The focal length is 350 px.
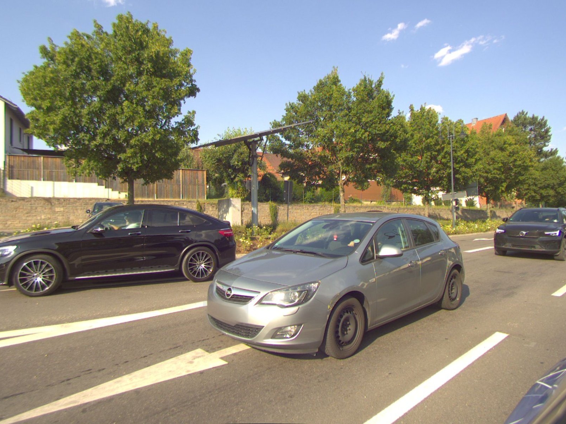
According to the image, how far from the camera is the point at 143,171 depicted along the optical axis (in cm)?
1342

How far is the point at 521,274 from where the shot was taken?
8.35 metres

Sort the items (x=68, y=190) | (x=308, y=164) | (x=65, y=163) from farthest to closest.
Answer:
(x=68, y=190)
(x=308, y=164)
(x=65, y=163)

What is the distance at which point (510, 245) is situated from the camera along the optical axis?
11.7 meters

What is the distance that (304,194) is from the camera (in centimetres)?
3368

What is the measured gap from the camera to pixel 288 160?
62.1 ft

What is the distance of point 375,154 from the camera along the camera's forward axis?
58.0ft

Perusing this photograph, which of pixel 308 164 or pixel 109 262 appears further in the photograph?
pixel 308 164

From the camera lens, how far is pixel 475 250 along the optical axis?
13.3 m

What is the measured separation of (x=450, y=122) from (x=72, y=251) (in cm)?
2642

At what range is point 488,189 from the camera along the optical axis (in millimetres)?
30963

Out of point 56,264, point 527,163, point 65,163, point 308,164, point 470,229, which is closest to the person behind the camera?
point 56,264

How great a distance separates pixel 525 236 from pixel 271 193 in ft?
72.0

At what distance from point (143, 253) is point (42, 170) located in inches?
945

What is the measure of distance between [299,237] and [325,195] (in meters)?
29.8

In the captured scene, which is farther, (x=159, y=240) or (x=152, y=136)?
(x=152, y=136)

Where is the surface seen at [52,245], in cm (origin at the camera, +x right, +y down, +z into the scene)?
(-403, 55, 593)

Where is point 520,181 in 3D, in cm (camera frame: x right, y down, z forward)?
(2039, -257, 3127)

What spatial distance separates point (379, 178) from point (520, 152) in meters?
18.4

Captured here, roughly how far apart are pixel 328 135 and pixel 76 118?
10.5 meters

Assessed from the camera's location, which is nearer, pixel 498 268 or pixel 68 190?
pixel 498 268

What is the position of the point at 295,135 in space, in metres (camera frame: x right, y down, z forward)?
(0.63, -3.72, 17.73)

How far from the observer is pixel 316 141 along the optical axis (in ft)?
58.1
